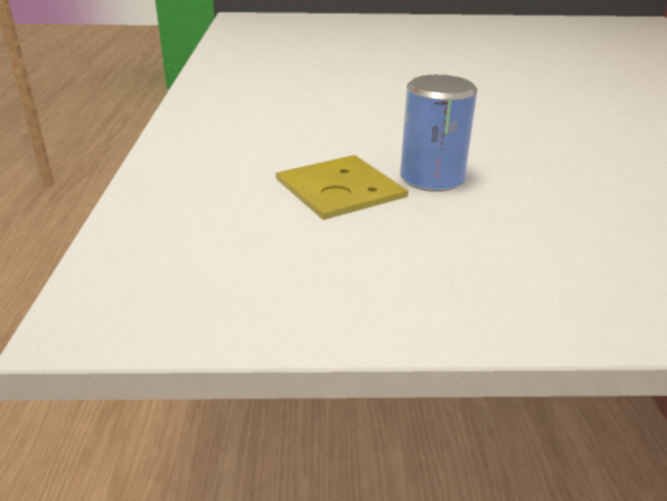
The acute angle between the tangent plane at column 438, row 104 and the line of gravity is 0°.
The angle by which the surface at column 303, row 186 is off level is 0°.
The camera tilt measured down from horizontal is 32°.
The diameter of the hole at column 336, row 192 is 3 cm.
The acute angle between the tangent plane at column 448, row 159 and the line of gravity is 0°.
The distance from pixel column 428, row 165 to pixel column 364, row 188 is 7 cm.
